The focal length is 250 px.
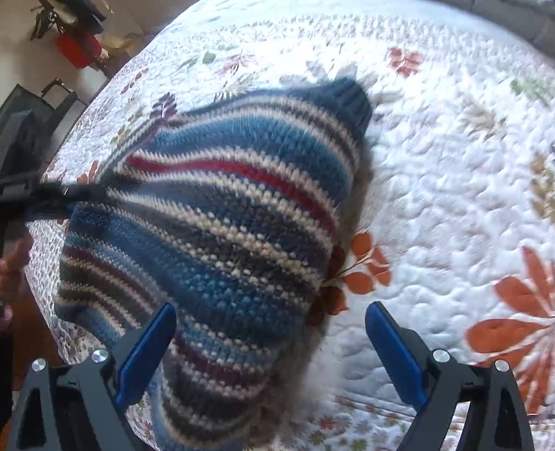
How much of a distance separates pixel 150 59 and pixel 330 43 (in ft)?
1.683

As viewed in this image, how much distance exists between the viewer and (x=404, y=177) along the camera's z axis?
19.1 centimetres

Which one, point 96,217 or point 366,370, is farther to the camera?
point 96,217

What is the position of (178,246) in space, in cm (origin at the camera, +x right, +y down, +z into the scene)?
(-5.2, 1.1, 12.4)

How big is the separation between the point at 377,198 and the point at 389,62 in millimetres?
229

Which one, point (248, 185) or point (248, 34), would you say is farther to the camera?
point (248, 34)

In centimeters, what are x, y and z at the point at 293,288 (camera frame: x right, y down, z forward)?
(0.8, 3.1, 11.9)

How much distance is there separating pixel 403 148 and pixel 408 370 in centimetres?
19.3

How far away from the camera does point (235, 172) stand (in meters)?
0.124

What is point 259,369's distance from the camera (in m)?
0.108

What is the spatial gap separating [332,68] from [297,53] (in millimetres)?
84

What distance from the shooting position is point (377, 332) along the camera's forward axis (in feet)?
0.323

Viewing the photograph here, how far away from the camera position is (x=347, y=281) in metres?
0.177

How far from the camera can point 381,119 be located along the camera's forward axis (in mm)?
222

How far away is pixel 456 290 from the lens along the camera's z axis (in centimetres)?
14.5

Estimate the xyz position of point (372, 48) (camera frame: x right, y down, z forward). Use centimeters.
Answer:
(14.6, -27.3, 29.0)

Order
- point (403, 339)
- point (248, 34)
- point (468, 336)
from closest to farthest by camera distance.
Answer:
point (403, 339)
point (468, 336)
point (248, 34)

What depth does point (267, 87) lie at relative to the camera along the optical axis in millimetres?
299

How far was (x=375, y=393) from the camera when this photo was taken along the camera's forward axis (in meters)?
0.141

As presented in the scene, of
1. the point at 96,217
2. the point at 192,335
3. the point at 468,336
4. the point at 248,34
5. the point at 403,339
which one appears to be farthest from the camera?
the point at 248,34

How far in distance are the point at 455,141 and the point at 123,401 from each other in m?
0.294

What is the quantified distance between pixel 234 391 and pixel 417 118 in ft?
0.909
